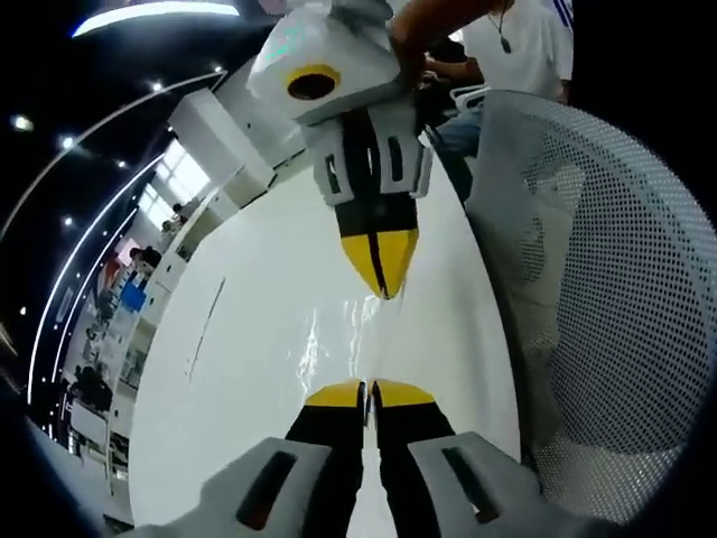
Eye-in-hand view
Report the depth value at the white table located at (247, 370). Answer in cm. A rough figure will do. 32 centimeters
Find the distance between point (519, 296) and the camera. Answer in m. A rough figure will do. 0.20 meters
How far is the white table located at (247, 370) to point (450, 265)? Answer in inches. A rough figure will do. 13 inches
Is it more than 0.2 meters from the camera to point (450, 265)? Yes
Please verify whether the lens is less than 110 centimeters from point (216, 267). Yes
